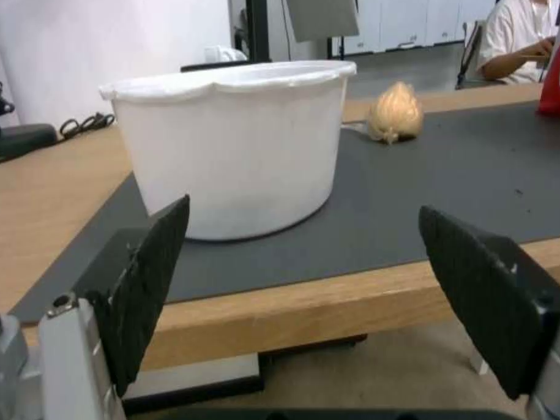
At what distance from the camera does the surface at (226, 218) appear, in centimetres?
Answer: 25.5 cm, roughly.
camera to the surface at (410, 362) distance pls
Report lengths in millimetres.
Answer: Roughly 1134 mm.
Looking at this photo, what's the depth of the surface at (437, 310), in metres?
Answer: The depth is 0.209 m.
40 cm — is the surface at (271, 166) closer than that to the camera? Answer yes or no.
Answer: yes
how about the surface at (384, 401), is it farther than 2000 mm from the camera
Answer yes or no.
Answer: no
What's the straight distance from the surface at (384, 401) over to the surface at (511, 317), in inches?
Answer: My estimate is 43.2 in.
